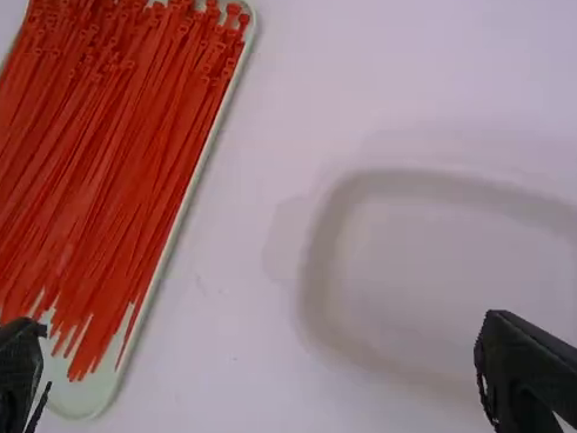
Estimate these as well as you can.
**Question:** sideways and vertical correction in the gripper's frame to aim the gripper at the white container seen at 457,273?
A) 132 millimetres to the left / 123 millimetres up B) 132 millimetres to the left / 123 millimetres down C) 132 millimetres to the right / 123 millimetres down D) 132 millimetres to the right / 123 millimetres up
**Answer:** C

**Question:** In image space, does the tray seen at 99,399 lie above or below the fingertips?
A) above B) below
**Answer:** B

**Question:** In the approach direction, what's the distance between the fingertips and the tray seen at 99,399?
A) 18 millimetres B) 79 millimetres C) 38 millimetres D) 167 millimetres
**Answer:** D

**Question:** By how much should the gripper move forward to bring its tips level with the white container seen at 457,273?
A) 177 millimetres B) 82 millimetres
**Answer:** A

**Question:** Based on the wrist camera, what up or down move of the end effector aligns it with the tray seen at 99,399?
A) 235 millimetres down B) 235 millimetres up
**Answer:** A

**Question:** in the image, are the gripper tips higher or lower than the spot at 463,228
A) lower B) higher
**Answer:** A

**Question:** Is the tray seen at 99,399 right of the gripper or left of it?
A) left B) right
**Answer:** A

